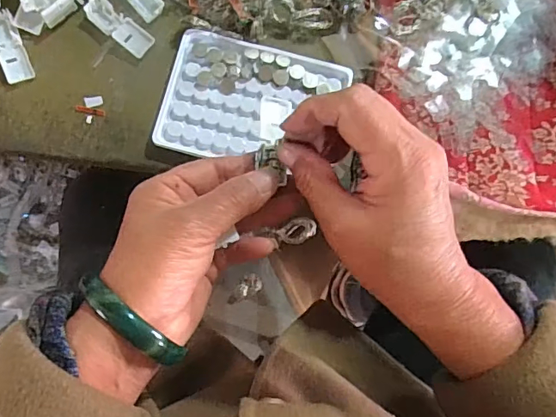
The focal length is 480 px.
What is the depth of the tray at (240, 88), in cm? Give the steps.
Opposite edges: (181, 36), (353, 82)
Real size ≈ 12.9 cm
Size in the image = √((353 − 181)² + (82 − 36)²) = 178 px
Depth = focal length × real size / size in the image = 480 × 12.9 / 178 = 34.8 cm
